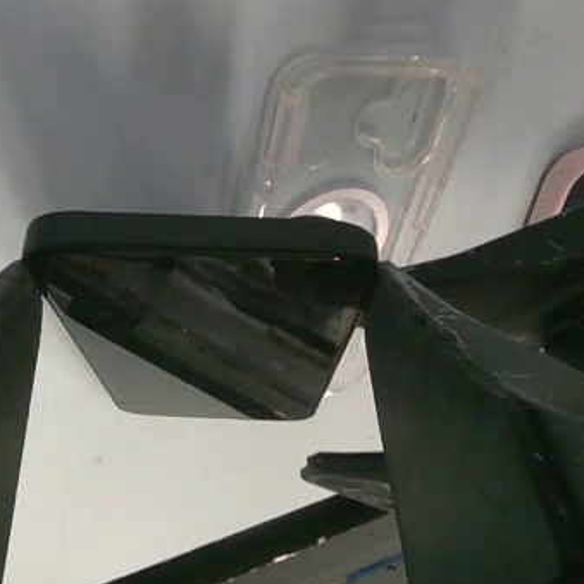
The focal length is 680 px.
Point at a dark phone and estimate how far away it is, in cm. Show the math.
Location: (198, 316)
Edges: (57, 313), (357, 320)
Span in pixels = √((357 − 57)² + (320 − 313)²) = 300 px
Physical span ≈ 6.8 cm
Depth = focal length × physical span / span in pixels = 680 × 6.8 / 300 = 15.4 cm
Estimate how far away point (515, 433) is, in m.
0.075
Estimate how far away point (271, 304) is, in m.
0.143
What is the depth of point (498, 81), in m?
0.244
